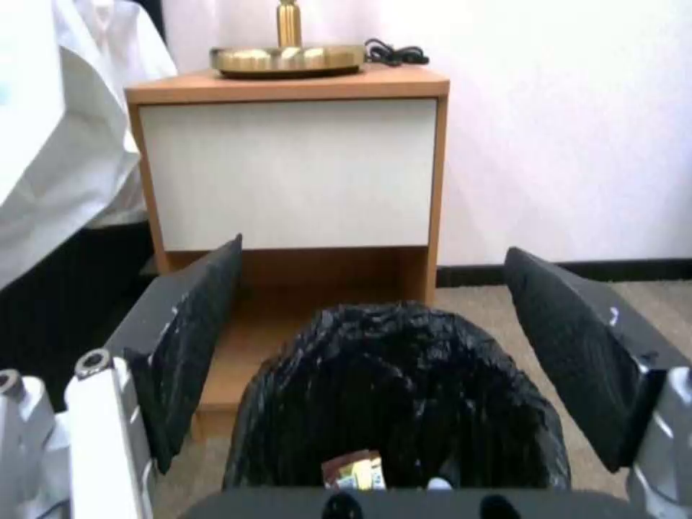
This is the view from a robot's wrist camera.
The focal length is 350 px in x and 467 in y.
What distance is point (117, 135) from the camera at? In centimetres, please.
roughly 35.3 centimetres
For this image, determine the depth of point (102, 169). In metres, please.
roughly 0.357 metres
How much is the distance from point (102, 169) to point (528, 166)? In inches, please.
roughly 33.8 inches
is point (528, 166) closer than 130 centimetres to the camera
yes
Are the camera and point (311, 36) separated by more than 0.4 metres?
yes
